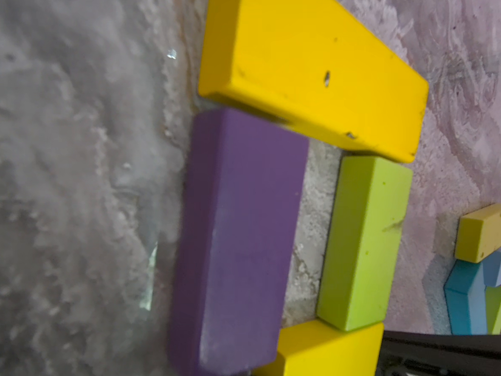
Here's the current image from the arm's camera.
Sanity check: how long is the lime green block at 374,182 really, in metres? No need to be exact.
Roughly 0.06 meters.
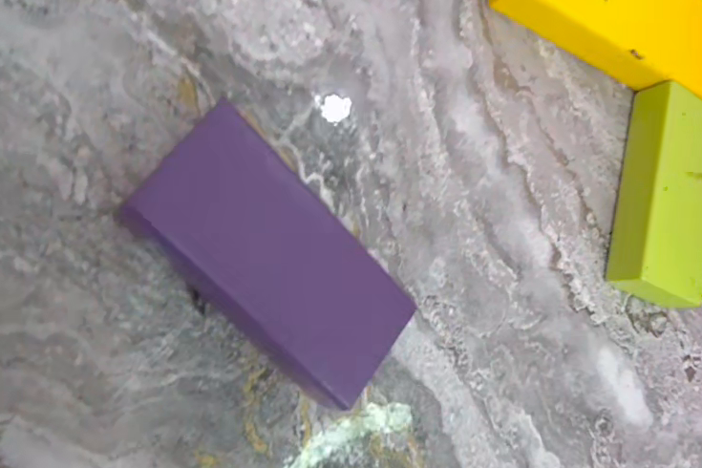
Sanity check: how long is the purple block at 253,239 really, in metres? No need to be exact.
Roughly 0.06 meters.
